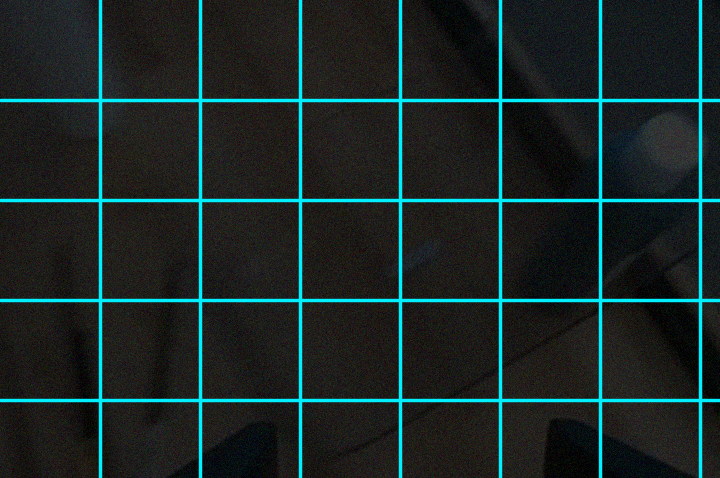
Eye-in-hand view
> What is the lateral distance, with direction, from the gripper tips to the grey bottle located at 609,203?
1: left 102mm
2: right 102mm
2
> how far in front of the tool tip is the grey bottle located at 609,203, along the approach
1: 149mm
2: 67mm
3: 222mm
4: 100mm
3
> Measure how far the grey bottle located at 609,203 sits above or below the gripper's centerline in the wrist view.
up 3mm
